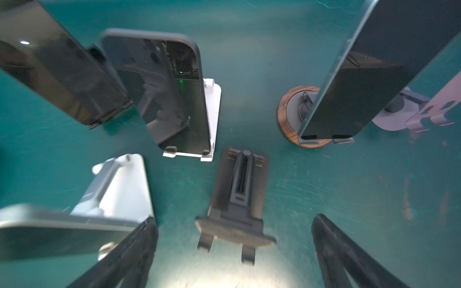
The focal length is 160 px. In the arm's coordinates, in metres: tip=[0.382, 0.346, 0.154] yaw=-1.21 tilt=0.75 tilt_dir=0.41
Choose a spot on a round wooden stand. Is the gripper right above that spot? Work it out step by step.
Round wooden stand: pixel (290, 133)
Spot straight below the gripper: (232, 210)
Offset right in the image ≈ 0.084 m
Offset up in the image ≈ 0.088 m
Image right, in the arm's axes = (cos(yaw), sin(yaw)) = (cos(-1.21), sin(-1.21)) = (0.353, -0.936)
Image up, in the arm's axes = (-sin(yaw), cos(yaw)) = (0.936, 0.353)
Move = offset right × image right + offset up × image up = 0.084 × (0.353, -0.936) + 0.088 × (0.936, 0.353) = (0.112, -0.048) m
Target = tip + move = (0.382, 0.346) + (0.112, -0.048) = (0.494, 0.298) m
Length of the move = √(0.112² + (-0.048)²) = 0.122 m
Lined up (within 0.02 m)? 0.122 ≥ 0.02, so no
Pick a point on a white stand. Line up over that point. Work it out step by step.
White stand: pixel (212, 87)
Spot straight below the gripper: (232, 210)
Offset right in the image ≈ -0.032 m
Offset up in the image ≈ 0.154 m
Image right, in the arm's axes = (cos(yaw), sin(yaw)) = (cos(-1.21), sin(-1.21)) = (0.353, -0.936)
Image up, in the arm's axes = (-sin(yaw), cos(yaw)) = (0.936, 0.353)
Move = offset right × image right + offset up × image up = -0.032 × (0.353, -0.936) + 0.154 × (0.936, 0.353) = (0.133, 0.084) m
Target = tip + move = (0.382, 0.346) + (0.133, 0.084) = (0.515, 0.430) m
Length of the move = √(0.133² + 0.084²) = 0.157 m
Lined up before the move (within 0.02 m)? 0.157 ≥ 0.02, so no
